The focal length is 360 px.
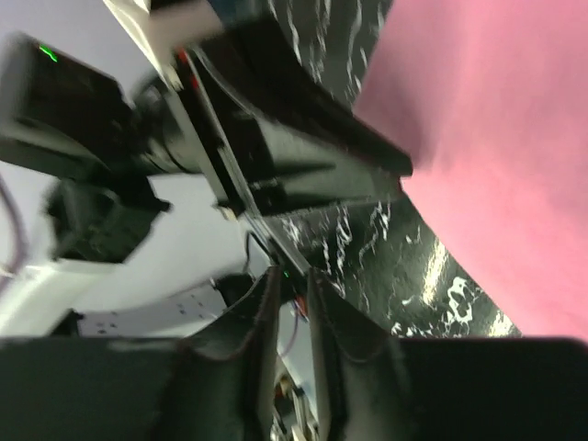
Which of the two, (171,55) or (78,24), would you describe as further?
(78,24)

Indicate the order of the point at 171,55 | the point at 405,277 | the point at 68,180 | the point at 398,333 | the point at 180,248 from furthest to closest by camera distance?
the point at 180,248 → the point at 398,333 → the point at 405,277 → the point at 68,180 → the point at 171,55

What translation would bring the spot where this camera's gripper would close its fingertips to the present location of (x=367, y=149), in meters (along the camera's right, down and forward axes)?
(0.040, -0.060, 0.047)

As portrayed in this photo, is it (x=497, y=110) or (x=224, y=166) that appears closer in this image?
(x=497, y=110)

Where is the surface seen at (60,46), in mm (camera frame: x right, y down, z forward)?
(-359, -269, 537)

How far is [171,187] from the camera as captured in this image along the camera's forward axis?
0.758 m

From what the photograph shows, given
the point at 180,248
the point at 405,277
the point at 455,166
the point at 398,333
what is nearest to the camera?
the point at 455,166

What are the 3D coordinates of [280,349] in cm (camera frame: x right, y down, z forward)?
(-5.0, 36.5, 104.7)

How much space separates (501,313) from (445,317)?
6.3cm

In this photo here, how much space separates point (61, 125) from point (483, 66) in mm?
222

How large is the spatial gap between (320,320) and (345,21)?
0.866 ft

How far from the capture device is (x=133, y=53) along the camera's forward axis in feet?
1.923

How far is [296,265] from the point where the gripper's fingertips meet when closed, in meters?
0.478

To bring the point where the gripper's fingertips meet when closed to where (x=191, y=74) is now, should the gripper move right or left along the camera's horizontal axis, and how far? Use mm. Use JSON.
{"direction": "left", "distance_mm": 51}

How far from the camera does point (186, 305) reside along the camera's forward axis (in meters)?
0.532

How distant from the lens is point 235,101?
0.178 metres

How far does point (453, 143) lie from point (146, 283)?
0.824 metres

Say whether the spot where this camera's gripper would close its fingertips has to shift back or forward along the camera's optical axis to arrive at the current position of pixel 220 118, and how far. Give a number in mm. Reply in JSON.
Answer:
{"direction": "forward", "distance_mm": 34}

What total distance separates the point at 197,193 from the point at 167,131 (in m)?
0.597

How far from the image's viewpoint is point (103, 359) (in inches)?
1.29

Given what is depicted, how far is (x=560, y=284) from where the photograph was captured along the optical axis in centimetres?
17.3

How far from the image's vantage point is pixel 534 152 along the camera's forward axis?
156 mm

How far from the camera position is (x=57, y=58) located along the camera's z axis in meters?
0.196

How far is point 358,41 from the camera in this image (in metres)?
0.273

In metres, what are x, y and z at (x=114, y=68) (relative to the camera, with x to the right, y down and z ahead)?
(-0.302, -0.257, 0.586)

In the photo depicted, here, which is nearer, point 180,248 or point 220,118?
point 220,118

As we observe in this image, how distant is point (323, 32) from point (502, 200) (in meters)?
0.216
